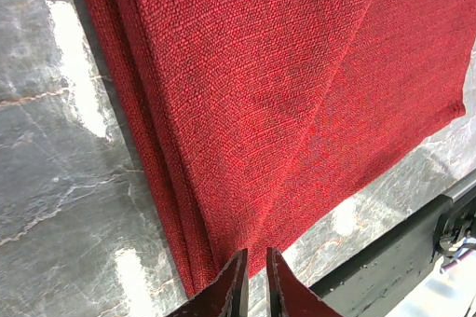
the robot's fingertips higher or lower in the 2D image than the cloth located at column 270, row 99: lower
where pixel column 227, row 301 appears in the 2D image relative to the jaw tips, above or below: below
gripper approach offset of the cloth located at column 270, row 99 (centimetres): 5
